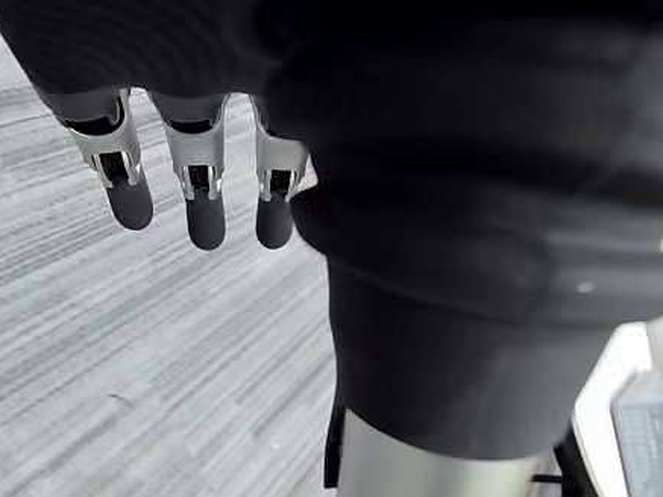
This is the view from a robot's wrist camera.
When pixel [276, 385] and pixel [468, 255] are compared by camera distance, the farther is pixel [276, 385].
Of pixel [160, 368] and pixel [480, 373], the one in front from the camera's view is pixel [480, 373].
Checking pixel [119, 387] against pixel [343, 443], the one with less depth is pixel [343, 443].
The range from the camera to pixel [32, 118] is 61.2cm.
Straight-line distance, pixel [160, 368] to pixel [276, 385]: 23.2cm.
